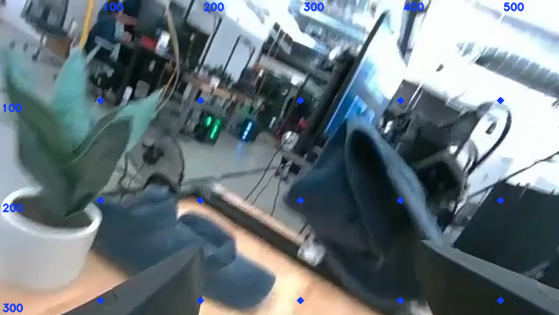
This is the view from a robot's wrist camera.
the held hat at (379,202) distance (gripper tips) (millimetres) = 204
